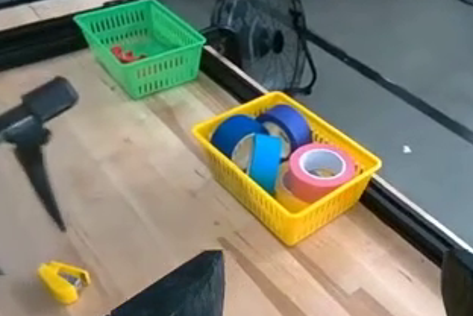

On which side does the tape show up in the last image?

right

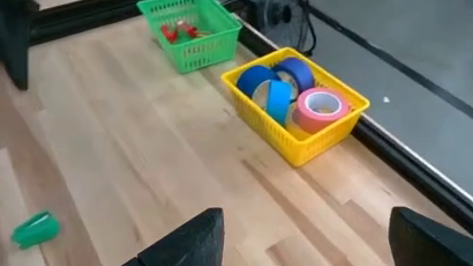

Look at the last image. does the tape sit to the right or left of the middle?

right

